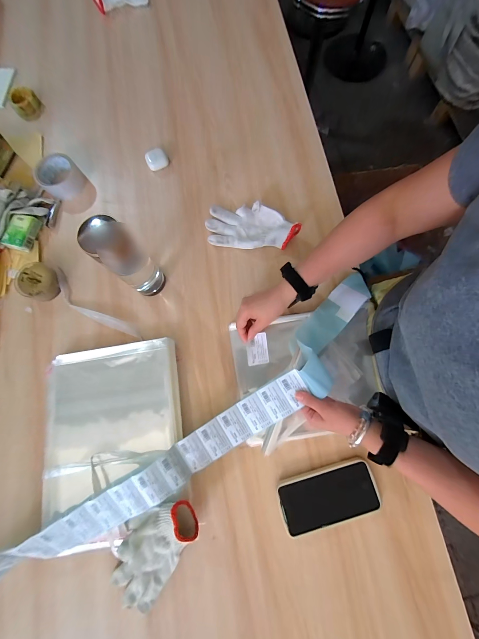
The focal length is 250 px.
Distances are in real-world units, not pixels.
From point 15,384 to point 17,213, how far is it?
0.372 metres

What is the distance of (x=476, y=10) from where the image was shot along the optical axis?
113.4 centimetres

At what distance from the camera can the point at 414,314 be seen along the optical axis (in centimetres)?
27.1

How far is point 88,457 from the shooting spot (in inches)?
17.61

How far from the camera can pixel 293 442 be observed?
443 millimetres

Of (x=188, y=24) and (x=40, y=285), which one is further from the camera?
(x=188, y=24)

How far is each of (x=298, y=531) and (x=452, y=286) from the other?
427 mm

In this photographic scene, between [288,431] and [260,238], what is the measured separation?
379 millimetres

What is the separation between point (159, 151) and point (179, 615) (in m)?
0.906

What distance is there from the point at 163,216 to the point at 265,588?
73.0 cm

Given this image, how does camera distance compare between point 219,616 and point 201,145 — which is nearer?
point 219,616

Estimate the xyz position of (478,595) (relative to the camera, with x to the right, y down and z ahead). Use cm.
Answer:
(100.6, 116.2, 105.3)

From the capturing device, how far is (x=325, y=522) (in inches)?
16.23

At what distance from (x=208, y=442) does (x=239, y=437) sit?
0.181ft

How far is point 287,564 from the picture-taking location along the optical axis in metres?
0.426

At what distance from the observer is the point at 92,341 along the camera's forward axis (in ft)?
1.681

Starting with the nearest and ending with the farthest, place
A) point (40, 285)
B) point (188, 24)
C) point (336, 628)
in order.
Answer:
point (336, 628) < point (40, 285) < point (188, 24)

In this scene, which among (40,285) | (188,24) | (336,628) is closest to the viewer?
(336,628)

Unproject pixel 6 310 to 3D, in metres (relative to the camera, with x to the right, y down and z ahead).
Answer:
(-0.502, -0.019, 0.539)

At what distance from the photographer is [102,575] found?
16.97 inches

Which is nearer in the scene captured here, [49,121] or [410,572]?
[410,572]

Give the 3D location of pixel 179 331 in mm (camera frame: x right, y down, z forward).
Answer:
(-121, 25, 506)

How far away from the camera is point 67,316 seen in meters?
0.526
